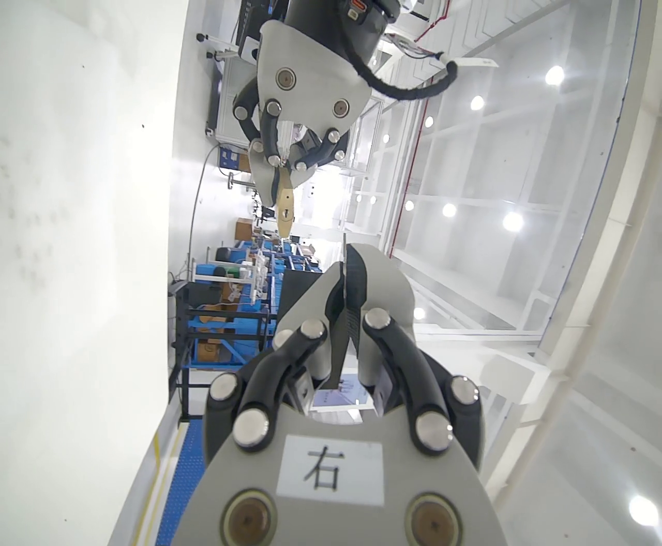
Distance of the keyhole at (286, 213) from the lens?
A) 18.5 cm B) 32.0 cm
A
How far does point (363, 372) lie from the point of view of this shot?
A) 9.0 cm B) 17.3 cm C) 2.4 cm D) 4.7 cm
A
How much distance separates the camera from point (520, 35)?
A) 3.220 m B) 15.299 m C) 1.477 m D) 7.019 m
A
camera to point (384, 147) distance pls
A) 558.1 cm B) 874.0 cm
A
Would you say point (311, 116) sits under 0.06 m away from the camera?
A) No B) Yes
A
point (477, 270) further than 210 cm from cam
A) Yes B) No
A
